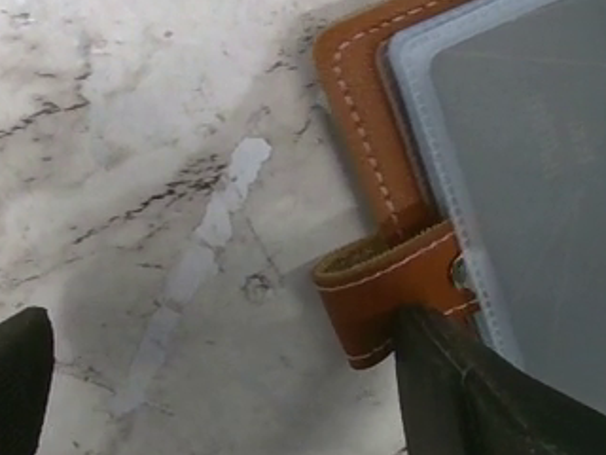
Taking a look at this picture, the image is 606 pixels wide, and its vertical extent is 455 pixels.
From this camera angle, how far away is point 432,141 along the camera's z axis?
144mm

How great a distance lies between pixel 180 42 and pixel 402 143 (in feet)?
0.139

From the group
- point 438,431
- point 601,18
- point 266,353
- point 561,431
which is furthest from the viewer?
point 266,353

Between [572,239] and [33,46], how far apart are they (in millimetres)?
102

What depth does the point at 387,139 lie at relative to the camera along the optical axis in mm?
145

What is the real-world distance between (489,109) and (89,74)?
69mm

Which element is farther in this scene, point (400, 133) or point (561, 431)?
point (400, 133)

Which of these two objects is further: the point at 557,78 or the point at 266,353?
the point at 266,353

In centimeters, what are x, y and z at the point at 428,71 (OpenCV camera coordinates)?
(2.1, -2.6, 13.9)

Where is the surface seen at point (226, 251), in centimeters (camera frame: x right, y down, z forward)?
(-1.5, 0.4, 15.4)

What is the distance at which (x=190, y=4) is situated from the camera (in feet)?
0.456

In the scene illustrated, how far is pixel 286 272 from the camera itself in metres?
0.157

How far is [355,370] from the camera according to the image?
0.166 metres

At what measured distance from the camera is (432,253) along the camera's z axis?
14.9 cm

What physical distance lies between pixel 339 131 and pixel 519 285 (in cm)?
4.4

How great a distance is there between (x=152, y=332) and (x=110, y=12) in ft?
0.199

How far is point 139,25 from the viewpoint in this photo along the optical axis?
0.139 meters

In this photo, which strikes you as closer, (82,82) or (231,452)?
(82,82)

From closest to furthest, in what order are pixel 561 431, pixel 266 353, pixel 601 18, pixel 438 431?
1. pixel 561 431
2. pixel 438 431
3. pixel 601 18
4. pixel 266 353

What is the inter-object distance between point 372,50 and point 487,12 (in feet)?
0.065

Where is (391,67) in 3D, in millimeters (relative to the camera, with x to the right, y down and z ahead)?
(15, -27, 140)

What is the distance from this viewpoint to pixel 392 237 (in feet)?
0.499

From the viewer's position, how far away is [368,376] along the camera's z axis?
0.166 meters
